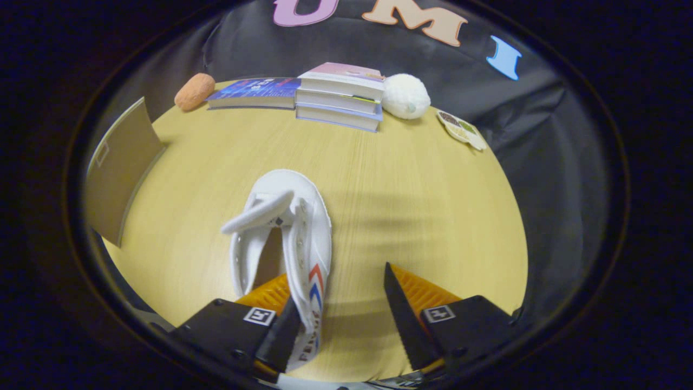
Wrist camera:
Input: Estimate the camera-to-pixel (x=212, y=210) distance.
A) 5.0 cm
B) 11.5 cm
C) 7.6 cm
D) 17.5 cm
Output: D)
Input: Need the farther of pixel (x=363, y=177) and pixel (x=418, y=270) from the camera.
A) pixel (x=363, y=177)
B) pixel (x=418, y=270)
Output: A)
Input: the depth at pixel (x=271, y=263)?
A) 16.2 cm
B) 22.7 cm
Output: A)
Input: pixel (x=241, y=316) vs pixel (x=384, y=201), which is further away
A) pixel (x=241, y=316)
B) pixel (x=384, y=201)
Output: B)
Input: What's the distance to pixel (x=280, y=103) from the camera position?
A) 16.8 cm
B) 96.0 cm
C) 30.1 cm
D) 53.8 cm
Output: C)
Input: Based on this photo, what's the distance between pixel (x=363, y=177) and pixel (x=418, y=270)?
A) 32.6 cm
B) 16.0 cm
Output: B)
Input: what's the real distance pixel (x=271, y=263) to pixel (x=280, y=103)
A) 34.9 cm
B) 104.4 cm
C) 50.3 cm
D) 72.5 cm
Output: A)
